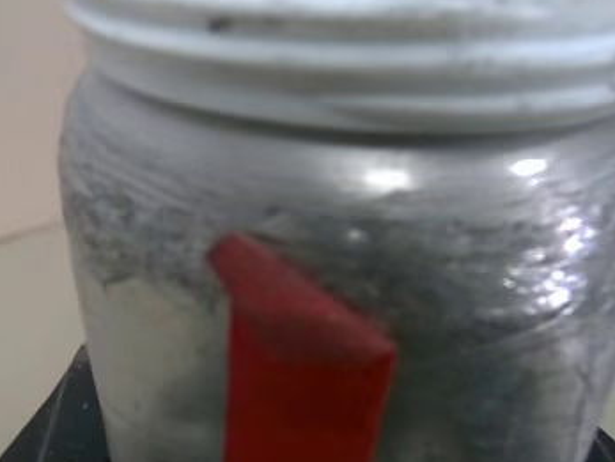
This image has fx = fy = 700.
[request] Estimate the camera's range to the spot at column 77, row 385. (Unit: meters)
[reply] It's 0.069 meters away.
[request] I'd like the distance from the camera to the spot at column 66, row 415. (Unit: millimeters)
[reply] It's roughly 66 millimeters from the lens.
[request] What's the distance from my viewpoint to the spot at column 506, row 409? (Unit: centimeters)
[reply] The spot at column 506, row 409 sits about 5.4 centimeters away.
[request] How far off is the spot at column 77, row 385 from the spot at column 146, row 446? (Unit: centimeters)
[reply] roughly 1.9 centimeters
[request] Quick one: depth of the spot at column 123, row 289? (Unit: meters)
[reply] Looks like 0.054 meters.
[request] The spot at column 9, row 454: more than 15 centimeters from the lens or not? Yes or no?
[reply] no
